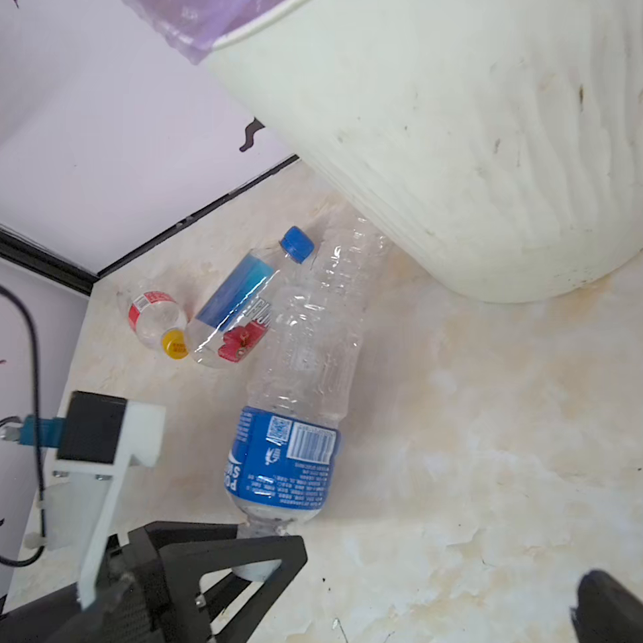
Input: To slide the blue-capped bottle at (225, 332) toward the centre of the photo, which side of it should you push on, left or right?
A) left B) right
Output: A
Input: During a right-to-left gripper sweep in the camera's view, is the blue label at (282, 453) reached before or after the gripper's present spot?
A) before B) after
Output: B
